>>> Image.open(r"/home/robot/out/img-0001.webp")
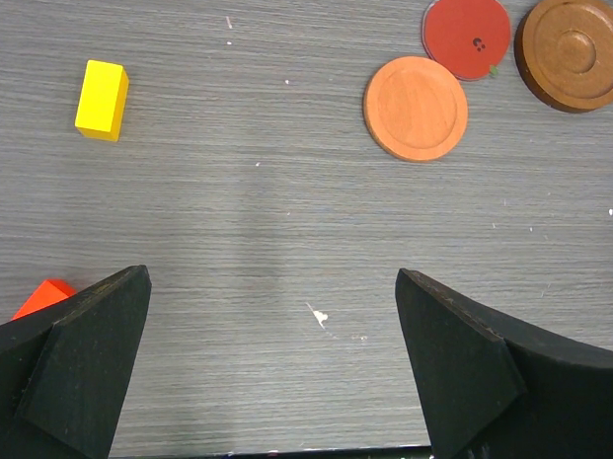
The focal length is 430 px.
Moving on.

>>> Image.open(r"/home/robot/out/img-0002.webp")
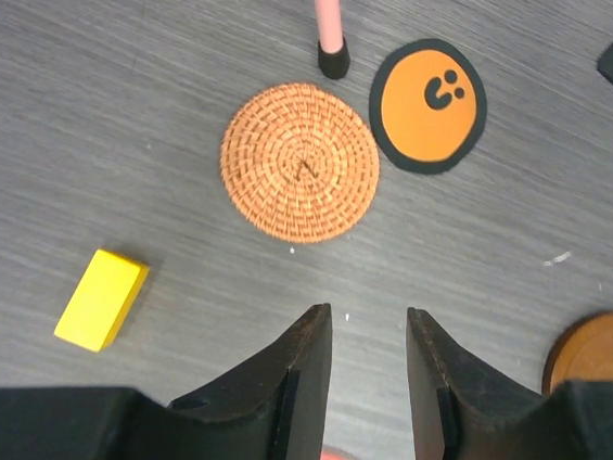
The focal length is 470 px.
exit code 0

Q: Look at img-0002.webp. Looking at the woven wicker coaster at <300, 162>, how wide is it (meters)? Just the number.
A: 0.101
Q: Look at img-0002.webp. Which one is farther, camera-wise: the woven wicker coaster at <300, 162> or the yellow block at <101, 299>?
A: woven wicker coaster
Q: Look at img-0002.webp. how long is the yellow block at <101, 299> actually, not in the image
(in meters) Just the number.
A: 0.053
